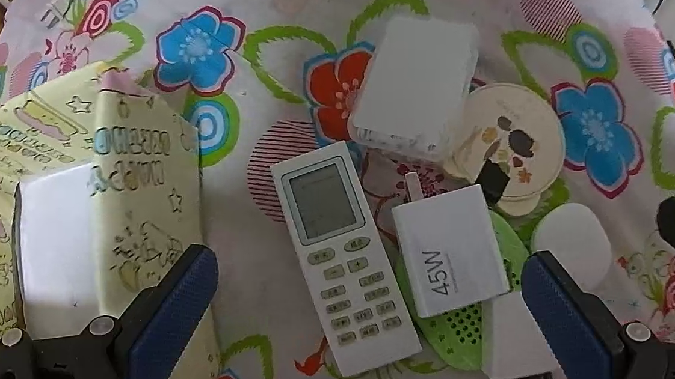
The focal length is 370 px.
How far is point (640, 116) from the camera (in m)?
0.22
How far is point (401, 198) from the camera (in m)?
0.21
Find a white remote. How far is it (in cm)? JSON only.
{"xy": [368, 327], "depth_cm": 16.9}
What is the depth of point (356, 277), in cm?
17.8
